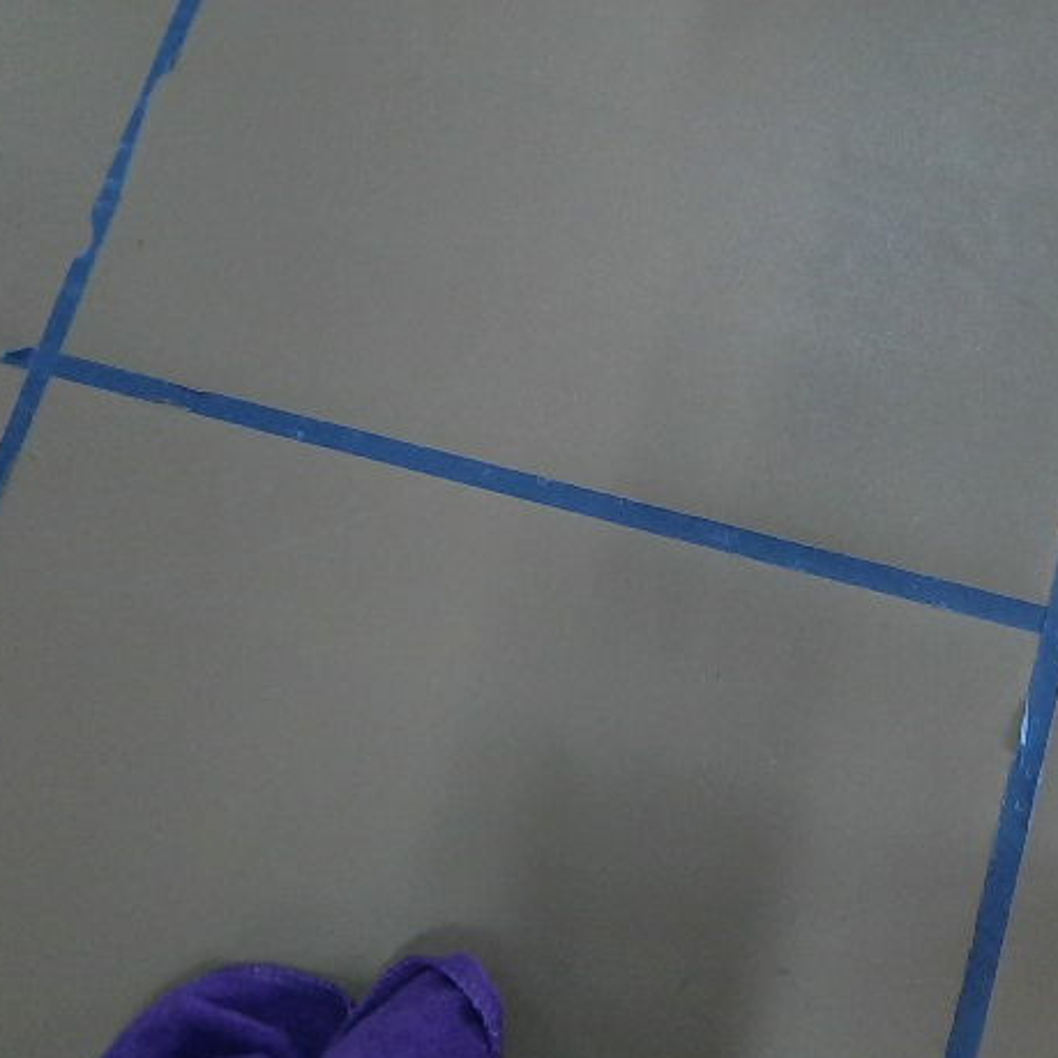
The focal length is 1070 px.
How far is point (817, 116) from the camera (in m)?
0.418
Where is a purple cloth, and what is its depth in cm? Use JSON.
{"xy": [254, 1036], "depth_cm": 35.7}
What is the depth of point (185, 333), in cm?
42.1
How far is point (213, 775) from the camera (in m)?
0.388
